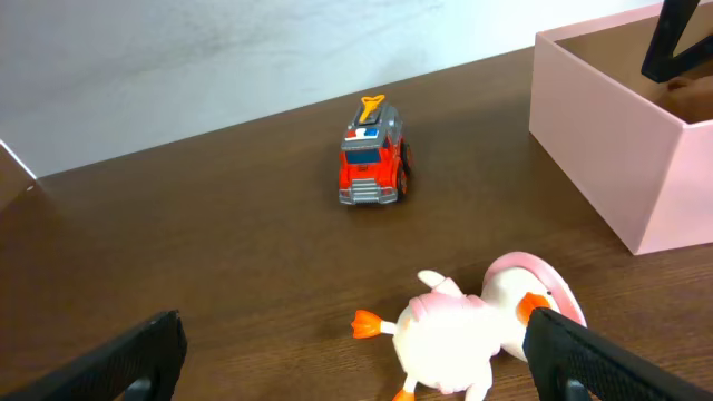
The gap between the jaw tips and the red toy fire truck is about 239 mm.
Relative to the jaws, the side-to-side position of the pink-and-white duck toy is 52 mm to the right.
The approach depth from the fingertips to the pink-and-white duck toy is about 72 mm.
